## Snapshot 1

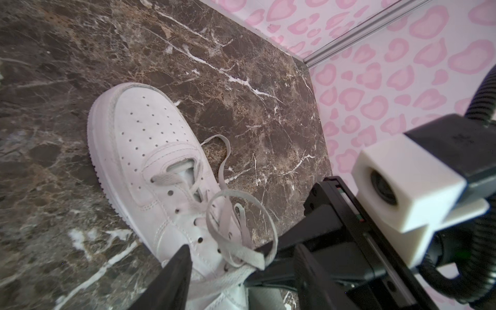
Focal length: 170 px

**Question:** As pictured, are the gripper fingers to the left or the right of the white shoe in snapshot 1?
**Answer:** right

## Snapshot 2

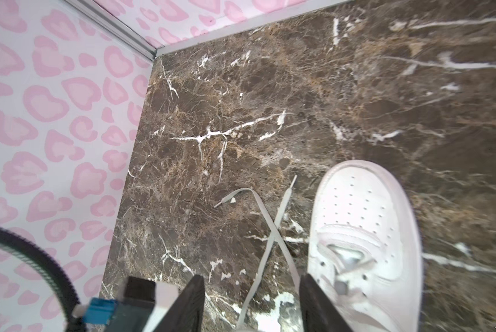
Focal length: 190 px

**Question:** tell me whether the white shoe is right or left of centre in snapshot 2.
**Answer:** right

